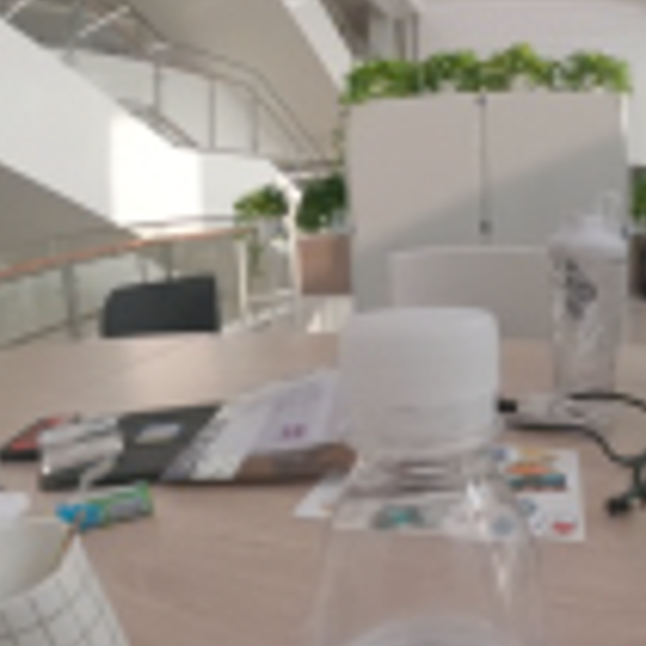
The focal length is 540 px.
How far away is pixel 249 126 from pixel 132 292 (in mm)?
4761

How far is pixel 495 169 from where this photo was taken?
8.767 ft

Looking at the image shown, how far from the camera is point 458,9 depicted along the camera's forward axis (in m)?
6.962

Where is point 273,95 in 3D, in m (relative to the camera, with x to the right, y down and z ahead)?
(-0.723, -2.866, 6.257)

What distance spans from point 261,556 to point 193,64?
5.689 metres

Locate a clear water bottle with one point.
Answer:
[427,630]

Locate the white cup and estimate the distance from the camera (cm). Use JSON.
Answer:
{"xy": [27, 612], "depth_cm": 17.5}

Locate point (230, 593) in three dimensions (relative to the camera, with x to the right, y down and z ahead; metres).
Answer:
(-0.060, 0.153, 0.284)

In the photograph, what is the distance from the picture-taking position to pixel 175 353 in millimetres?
1014

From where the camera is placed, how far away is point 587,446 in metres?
0.426

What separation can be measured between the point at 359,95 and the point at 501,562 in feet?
10.487

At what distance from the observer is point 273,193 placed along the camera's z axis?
333.0cm

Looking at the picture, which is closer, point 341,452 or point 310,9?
point 341,452

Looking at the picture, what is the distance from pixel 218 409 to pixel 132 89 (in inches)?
184.74

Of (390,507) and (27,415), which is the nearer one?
(390,507)

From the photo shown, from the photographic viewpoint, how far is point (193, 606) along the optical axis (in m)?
0.274

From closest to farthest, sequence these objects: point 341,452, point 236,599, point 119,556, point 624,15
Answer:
point 236,599 < point 119,556 < point 341,452 < point 624,15

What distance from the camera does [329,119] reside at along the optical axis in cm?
682.2

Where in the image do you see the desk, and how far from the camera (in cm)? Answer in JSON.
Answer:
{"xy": [175, 507], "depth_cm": 39.8}

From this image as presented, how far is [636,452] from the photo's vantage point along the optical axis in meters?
0.404
